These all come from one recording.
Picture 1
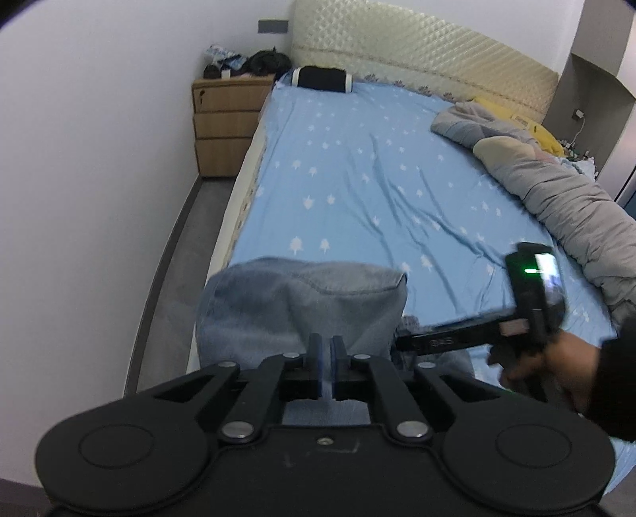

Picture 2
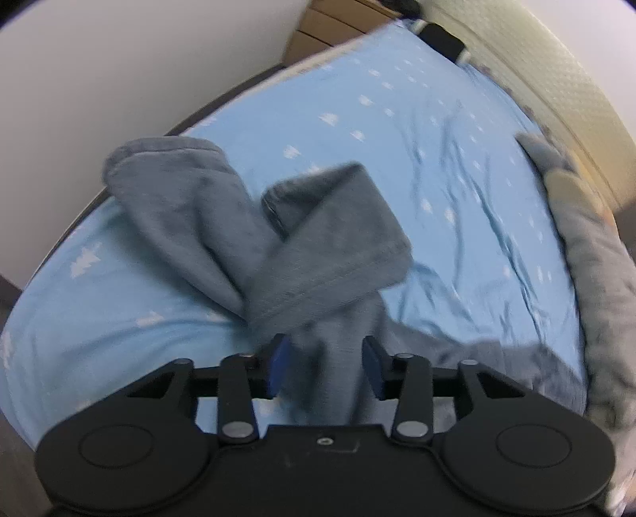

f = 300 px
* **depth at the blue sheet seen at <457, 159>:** 22.0 inches.
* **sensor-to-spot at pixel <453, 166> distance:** 21.2 inches.
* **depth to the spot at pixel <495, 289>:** 17.6 inches.
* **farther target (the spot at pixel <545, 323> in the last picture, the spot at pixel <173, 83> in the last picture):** The spot at pixel <173, 83> in the last picture.
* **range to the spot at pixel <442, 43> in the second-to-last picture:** 45.0 inches.
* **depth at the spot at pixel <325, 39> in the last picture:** 42.2 inches.
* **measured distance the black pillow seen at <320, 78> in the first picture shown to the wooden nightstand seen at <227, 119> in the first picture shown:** 18.9 inches.
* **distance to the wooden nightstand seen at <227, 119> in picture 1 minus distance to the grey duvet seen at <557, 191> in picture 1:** 23.3 inches.
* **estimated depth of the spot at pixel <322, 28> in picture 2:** 40.3 inches.
